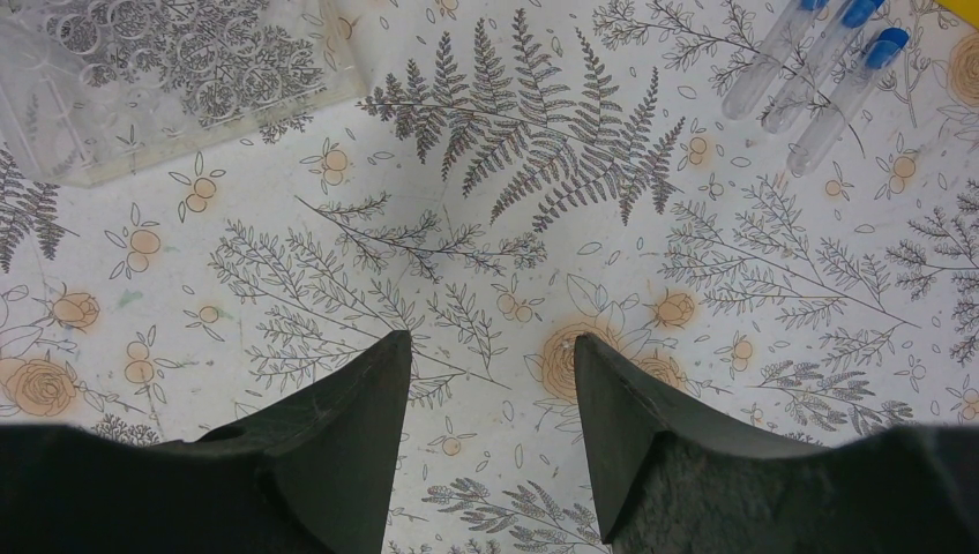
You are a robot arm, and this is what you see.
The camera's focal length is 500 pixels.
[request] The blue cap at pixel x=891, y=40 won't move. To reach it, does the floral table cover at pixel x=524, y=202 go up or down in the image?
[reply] Up
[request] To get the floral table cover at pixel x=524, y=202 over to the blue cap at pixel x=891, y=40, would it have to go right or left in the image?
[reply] Right
